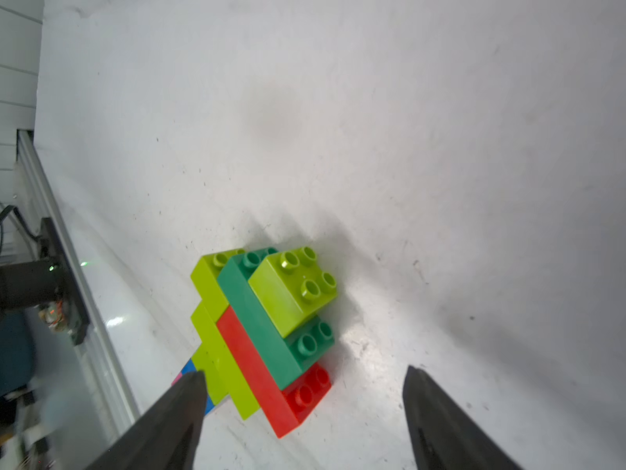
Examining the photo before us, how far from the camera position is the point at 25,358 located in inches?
23.44

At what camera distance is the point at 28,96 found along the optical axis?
45.1 centimetres

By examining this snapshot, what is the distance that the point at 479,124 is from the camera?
9.9 cm

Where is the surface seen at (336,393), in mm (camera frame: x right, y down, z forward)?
(13, 82, 145)

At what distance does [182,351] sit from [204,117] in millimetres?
184

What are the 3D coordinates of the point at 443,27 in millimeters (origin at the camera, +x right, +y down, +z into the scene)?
(49, -73, 101)

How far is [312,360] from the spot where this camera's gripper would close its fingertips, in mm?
30

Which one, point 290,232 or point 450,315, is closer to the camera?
point 450,315

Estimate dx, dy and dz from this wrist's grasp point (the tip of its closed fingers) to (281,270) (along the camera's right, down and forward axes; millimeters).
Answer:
(-12, -35, 28)

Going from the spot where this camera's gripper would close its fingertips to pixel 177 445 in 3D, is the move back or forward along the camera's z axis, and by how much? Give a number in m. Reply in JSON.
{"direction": "back", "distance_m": 0.018}

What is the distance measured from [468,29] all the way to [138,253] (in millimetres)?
295

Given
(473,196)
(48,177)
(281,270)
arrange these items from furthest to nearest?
(48,177)
(281,270)
(473,196)

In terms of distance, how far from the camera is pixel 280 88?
14.4cm

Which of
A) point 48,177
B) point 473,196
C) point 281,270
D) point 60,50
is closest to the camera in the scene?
point 473,196

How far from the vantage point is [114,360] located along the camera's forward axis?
33.4cm

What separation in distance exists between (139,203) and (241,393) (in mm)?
198

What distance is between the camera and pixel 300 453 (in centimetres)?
16.5

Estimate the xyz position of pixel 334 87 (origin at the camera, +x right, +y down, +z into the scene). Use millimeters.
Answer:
(10, -66, 127)

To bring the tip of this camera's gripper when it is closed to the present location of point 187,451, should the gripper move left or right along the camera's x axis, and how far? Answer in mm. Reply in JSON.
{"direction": "left", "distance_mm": 37}

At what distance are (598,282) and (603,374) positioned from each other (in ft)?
0.092

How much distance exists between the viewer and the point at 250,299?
5.10 inches

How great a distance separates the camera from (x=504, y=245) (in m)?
0.099

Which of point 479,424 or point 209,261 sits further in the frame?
point 209,261

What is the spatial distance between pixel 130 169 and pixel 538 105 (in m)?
0.299

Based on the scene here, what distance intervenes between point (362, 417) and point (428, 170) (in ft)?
0.389

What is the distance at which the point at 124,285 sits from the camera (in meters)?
0.284

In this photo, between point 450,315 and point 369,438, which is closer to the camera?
point 450,315
